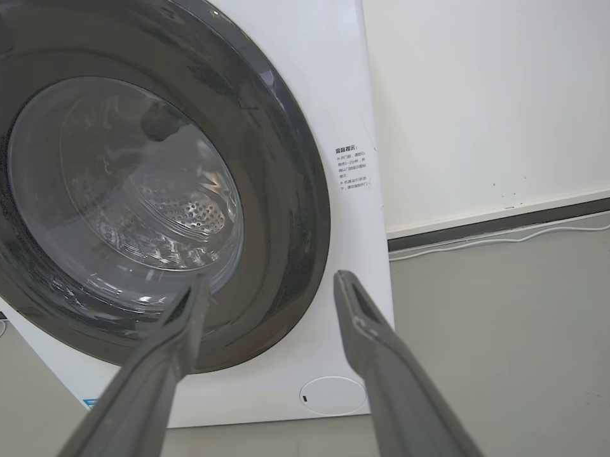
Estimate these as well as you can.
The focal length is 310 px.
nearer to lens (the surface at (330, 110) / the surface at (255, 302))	the surface at (330, 110)
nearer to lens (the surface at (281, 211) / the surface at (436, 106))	the surface at (281, 211)
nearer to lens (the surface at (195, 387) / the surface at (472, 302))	the surface at (195, 387)
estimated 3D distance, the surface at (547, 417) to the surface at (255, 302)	52 cm
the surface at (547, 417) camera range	52 cm
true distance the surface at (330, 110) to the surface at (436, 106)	62 cm
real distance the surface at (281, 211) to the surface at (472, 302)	66 cm
